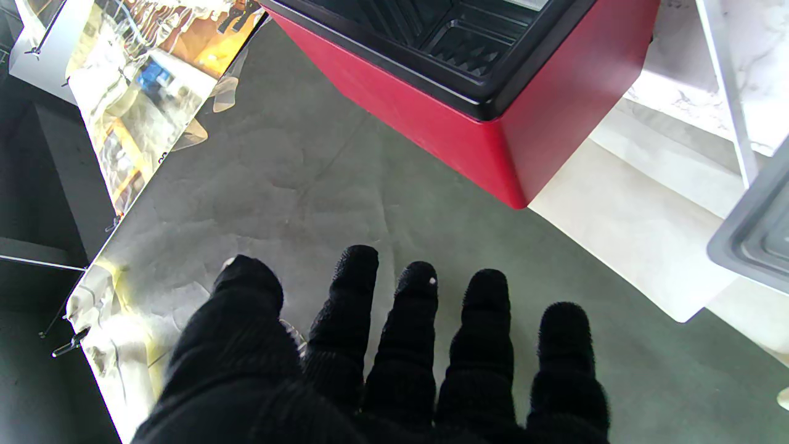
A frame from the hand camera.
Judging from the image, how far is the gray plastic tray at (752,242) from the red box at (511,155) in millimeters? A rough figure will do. Roughly 148 mm
